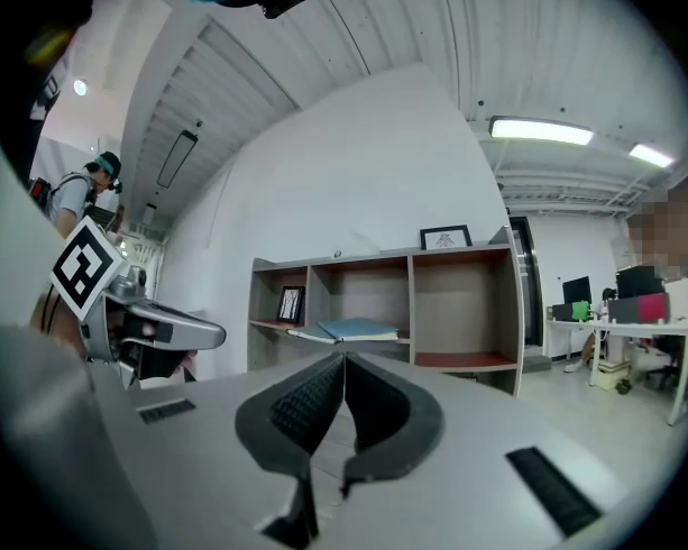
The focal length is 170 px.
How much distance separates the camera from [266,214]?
0.935m

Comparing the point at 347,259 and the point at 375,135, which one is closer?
the point at 347,259

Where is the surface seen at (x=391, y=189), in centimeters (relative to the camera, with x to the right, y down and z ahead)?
(18.2, -33.2, 60.0)

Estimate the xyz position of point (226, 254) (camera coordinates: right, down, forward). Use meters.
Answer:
(-0.862, -0.150, 1.096)

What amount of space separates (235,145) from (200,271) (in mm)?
1609

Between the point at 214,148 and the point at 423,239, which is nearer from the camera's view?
the point at 423,239

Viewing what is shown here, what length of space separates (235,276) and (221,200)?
3.273ft

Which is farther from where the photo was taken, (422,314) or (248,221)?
(248,221)

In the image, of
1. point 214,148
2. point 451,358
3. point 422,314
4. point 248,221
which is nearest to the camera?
point 451,358

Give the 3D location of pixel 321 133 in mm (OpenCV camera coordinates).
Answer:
(-146, -901, 884)

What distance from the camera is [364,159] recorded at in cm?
68.7

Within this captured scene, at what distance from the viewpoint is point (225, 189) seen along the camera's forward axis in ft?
4.671

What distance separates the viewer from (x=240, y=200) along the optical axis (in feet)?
3.804

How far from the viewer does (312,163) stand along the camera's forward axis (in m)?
0.844

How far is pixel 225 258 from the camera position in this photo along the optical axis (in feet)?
3.583

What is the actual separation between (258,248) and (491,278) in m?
1.057

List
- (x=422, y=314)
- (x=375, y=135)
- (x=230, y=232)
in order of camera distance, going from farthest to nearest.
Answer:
(x=230, y=232) → (x=375, y=135) → (x=422, y=314)

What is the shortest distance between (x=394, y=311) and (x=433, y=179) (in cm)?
50.0

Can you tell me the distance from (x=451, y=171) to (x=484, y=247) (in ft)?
1.223

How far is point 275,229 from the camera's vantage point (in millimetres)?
864

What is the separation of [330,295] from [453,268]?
43.3 cm

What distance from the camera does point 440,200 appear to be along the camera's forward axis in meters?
0.509

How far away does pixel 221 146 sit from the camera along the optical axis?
1.560 meters
